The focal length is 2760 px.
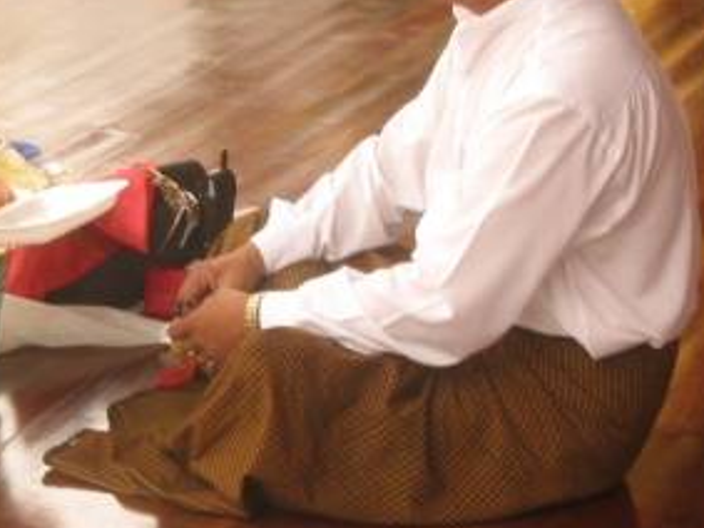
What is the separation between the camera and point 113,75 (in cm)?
563

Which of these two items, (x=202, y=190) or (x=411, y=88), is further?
(x=411, y=88)

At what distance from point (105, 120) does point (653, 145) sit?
205cm

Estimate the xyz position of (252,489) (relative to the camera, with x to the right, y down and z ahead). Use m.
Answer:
(-0.13, 0.29, 3.52)

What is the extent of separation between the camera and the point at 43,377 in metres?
4.00

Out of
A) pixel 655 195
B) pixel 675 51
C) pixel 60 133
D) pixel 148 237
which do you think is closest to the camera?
pixel 655 195

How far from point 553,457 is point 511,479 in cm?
6

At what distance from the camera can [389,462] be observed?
3.52 m

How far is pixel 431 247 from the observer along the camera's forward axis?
3.42 meters

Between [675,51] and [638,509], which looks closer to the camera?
[638,509]

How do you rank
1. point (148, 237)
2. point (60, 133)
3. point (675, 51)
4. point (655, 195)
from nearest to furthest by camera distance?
point (655, 195), point (148, 237), point (60, 133), point (675, 51)

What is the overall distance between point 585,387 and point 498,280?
22 centimetres

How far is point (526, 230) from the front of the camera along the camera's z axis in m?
3.38

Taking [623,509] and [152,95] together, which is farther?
[152,95]

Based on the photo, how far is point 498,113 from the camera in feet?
11.2

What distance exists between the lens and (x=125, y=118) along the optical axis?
5.31 metres

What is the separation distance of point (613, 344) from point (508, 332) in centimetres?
13

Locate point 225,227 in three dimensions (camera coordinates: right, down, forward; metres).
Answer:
(-0.19, -0.05, 4.16)

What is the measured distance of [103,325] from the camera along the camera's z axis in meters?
4.12

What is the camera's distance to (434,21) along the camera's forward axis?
6.45m

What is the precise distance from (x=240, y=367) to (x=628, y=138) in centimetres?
56

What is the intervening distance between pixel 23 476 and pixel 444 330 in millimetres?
622

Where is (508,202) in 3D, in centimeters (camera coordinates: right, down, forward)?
(19, -7, 337)
